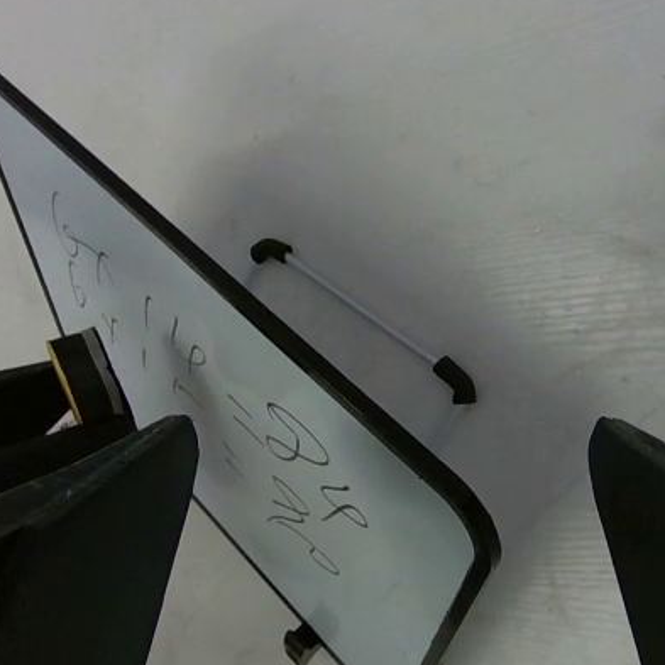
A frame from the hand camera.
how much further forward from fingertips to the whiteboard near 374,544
6 mm
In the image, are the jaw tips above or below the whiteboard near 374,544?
above
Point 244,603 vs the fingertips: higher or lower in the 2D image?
lower
